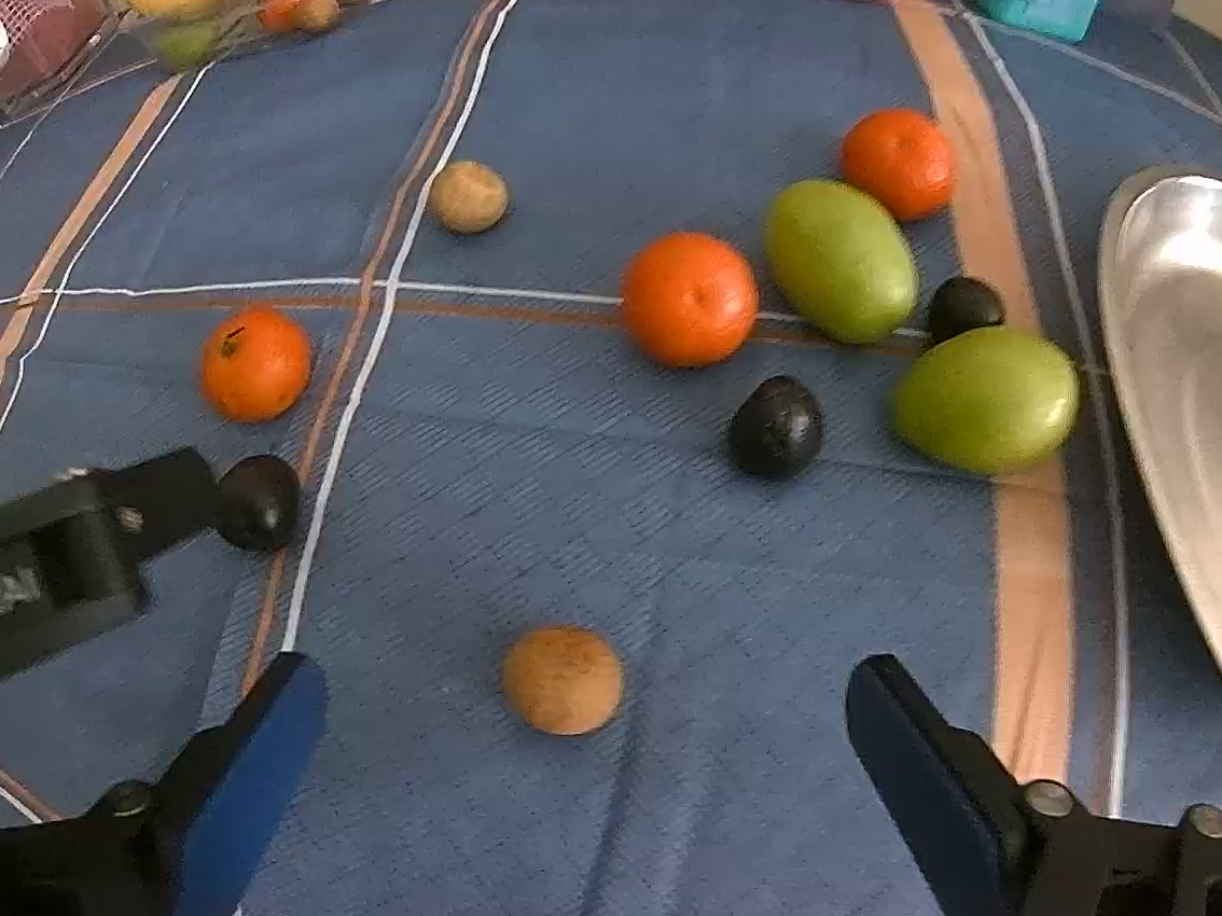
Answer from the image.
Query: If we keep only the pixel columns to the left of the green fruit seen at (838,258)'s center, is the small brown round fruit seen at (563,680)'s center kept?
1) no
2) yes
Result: 2)
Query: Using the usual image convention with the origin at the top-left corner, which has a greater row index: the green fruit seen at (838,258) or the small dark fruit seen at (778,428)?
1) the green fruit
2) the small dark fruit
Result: 2)
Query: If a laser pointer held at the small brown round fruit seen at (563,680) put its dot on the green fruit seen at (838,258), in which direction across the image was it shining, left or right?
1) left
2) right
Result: 2)
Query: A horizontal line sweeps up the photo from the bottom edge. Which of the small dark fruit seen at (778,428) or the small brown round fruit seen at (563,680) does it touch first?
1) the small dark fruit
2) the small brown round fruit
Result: 2)
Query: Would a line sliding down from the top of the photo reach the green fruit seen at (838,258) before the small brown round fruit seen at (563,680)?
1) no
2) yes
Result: 2)
